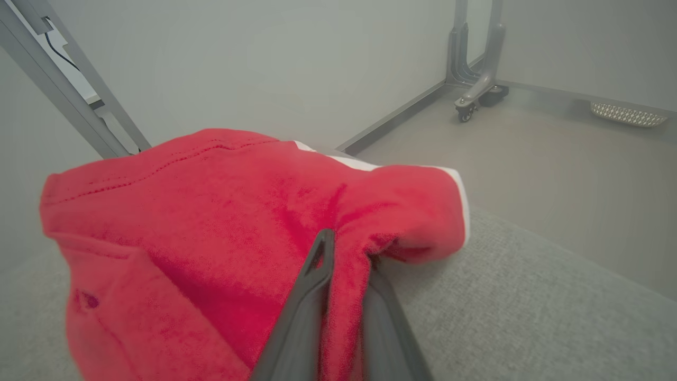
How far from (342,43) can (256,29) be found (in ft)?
0.678

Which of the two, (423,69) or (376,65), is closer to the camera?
(376,65)

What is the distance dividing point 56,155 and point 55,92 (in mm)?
92

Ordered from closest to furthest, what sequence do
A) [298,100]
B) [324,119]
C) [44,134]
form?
[44,134] < [298,100] < [324,119]

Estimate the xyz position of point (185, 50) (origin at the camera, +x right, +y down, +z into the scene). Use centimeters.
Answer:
(-25.0, -26.8, 41.8)

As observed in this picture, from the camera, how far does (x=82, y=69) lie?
13.79 inches

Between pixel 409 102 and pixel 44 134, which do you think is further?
pixel 409 102

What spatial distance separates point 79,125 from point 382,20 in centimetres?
64.9

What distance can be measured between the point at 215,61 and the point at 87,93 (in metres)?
0.196

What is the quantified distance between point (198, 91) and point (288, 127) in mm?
205

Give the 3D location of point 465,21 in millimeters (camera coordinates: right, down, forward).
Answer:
(399, -600, 796)

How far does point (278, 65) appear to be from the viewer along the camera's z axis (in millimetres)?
529

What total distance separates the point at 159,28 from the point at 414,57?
643mm

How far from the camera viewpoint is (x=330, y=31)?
55.9 centimetres

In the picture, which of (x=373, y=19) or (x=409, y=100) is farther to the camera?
(x=409, y=100)

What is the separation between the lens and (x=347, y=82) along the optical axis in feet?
2.153

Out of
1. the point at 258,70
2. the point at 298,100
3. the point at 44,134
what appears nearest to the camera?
the point at 44,134

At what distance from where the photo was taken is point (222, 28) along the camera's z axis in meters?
0.435

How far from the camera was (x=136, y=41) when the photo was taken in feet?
1.228

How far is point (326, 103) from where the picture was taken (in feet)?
2.136

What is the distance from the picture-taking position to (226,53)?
1.504ft

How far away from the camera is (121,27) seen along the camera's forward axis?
35.7cm

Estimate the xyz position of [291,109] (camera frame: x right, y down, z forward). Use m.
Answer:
(-0.107, -0.239, 0.599)
